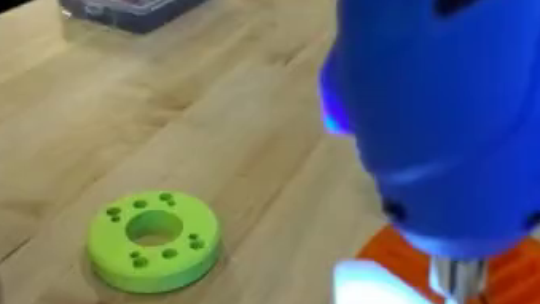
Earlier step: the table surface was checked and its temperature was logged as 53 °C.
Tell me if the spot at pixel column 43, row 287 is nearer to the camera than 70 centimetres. Yes
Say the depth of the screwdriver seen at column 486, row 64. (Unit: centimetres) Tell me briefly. Looks like 8.4 centimetres.
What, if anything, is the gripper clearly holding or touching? Can't tell from this view
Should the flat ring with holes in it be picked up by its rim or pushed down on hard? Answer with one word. Rim
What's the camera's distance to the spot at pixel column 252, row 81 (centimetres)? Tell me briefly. 63.0 centimetres from the camera.
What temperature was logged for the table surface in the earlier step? 53 °C
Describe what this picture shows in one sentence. A green ring-shaped part with holes lies on a wooden table, with a blue tool-like object close to the camera on the right, something orange behind its metal tip, and a container at the top left.
